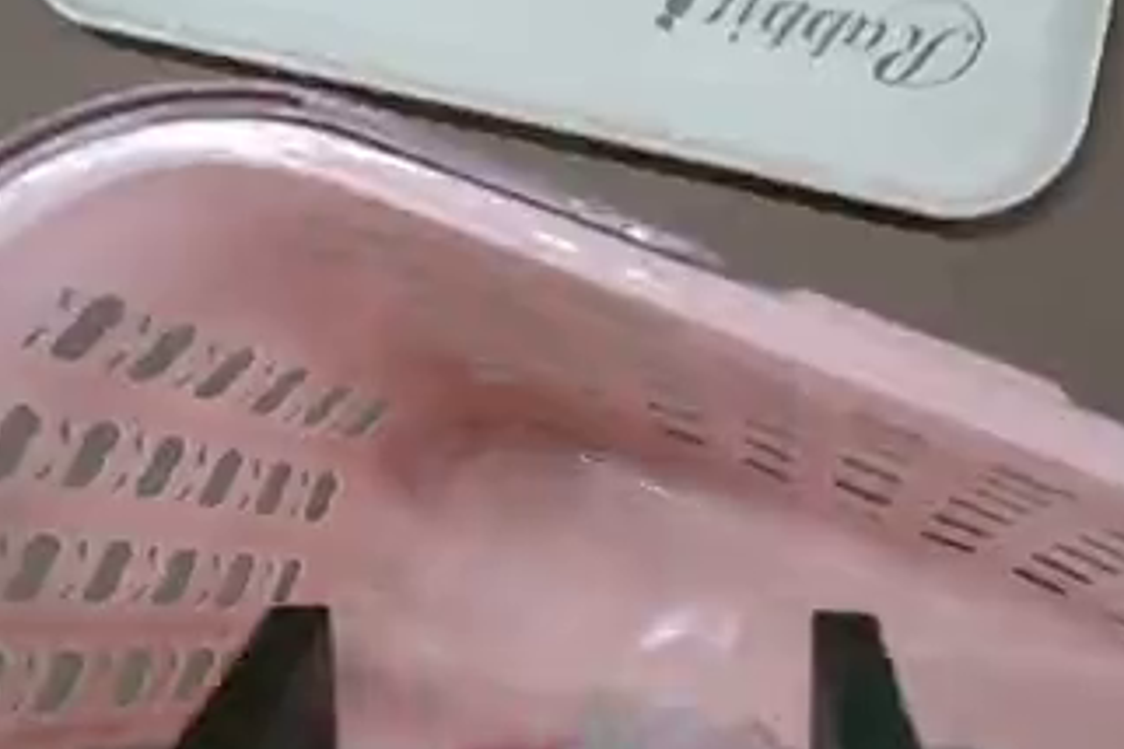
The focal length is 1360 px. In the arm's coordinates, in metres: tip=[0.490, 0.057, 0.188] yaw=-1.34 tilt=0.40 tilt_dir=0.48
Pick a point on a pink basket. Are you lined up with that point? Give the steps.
Pink basket: pixel (208, 358)
Spot straight below the gripper: (707, 631)
Offset right in the picture ≈ -0.085 m
Offset up in the picture ≈ 0.052 m
Picture right, in the arm's axes = (cos(yaw), sin(yaw)) = (cos(-1.34), sin(-1.34)) = (0.229, -0.973)
Picture up, in the arm's axes = (-sin(yaw), cos(yaw)) = (0.973, 0.229)
Move = offset right × picture right + offset up × picture up = -0.085 × (0.229, -0.973) + 0.052 × (0.973, 0.229) = (0.031, 0.095) m
Goal = tip + move = (0.490, 0.057) + (0.031, 0.095) = (0.521, 0.152) m
Distance to move = √(0.031² + 0.095²) = 0.100 m
Lined up (within 0.02 m)? 0.100 ≥ 0.02, so no
